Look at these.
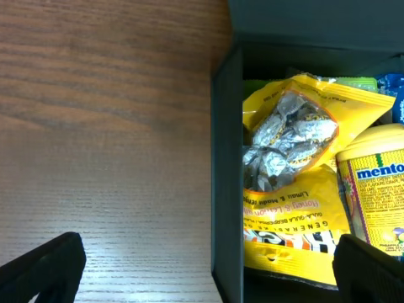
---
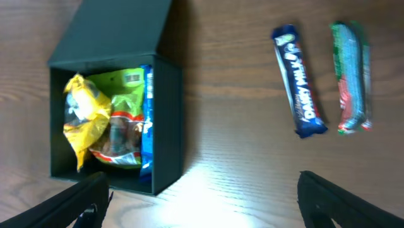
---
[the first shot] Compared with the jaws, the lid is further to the right in the image.
